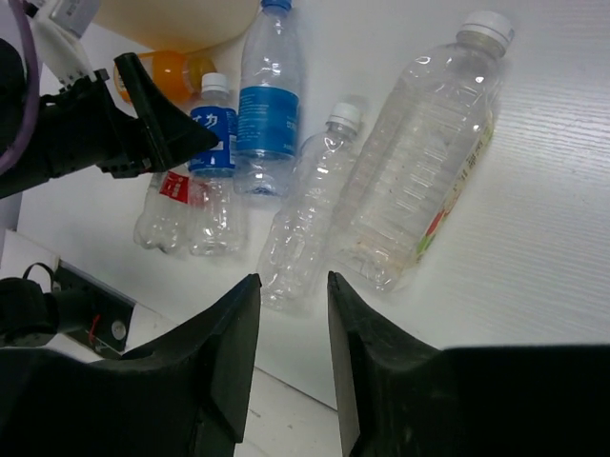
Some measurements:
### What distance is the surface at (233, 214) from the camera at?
18.0 inches

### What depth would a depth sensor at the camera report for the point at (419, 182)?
11.5 inches

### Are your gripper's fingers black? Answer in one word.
Yes

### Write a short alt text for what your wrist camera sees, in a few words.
Plastic bottles on a pale table

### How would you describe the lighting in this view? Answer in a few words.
Rather dim, with soft reflections

